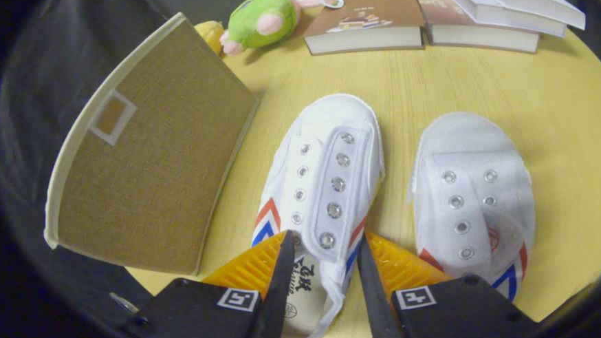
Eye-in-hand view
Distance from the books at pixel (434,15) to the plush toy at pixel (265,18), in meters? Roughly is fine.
0.25 m

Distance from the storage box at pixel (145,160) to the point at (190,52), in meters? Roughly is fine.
0.13 m

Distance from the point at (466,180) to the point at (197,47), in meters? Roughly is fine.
0.28 m

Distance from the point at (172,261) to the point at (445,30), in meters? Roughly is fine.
0.45 m

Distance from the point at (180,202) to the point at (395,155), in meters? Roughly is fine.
0.22 m

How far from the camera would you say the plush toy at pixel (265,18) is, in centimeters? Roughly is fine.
27 cm

